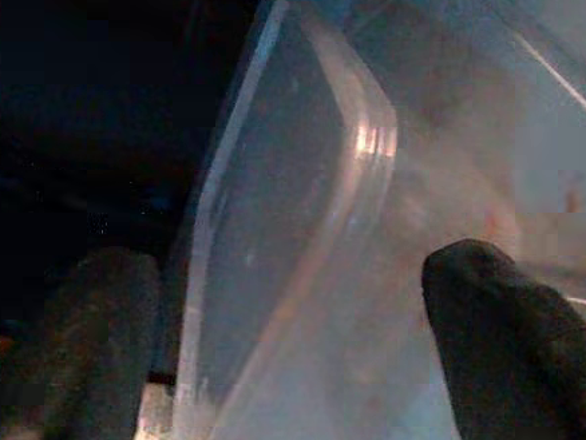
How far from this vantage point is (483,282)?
0.08m

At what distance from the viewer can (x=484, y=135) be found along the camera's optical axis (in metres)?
0.14

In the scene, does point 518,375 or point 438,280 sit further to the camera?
point 438,280

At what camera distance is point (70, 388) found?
0.06 meters

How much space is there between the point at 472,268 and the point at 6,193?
3.099 feet

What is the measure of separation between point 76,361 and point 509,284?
2.37 inches

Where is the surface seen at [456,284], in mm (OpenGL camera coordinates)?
(26, -10, -88)

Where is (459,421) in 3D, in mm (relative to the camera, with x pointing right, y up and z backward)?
(27, -33, -88)

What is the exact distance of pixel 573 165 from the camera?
11.6cm

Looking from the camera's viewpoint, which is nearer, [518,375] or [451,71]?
[518,375]

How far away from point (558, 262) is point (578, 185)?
16 mm

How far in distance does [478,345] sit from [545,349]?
0.01m

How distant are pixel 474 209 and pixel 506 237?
13 mm

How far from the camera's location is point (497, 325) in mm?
76

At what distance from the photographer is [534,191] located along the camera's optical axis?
123 millimetres

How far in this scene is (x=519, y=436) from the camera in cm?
6.9

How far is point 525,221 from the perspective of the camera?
0.409ft

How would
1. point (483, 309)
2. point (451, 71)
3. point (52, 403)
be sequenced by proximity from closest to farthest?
point (52, 403) < point (483, 309) < point (451, 71)

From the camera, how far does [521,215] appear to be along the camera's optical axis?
12.6 centimetres

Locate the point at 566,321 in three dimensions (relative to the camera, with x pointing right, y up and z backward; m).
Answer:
(0.035, -0.013, -0.072)

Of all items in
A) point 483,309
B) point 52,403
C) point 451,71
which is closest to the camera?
point 52,403
